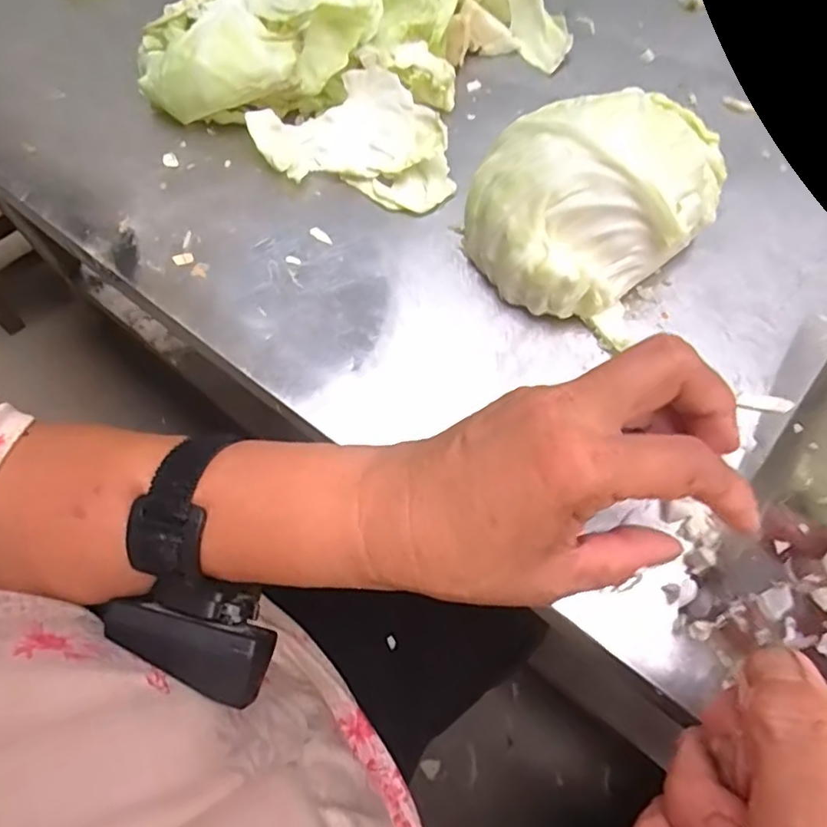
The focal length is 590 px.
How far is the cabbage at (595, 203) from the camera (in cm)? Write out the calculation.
Edges: (466, 202), (719, 202)
Physical size ≈ 12.9 cm
Size in the image = 719 - 466 = 253 px
Distance from the camera = focal length · physical size / size in the image = 590 · 12.9 / 253 = 30.1 cm
